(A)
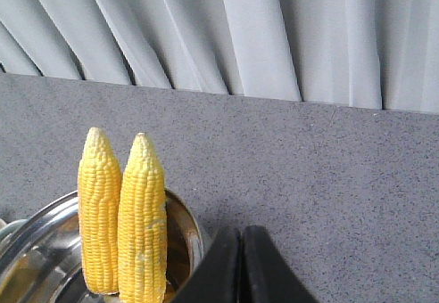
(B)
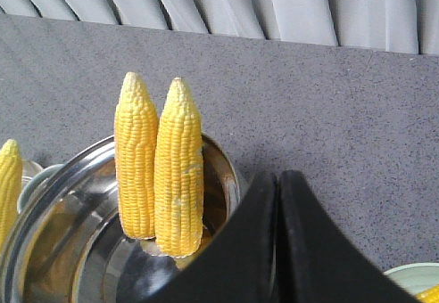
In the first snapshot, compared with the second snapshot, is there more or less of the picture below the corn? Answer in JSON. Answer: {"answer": "less"}
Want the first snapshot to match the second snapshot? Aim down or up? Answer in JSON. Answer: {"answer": "down"}
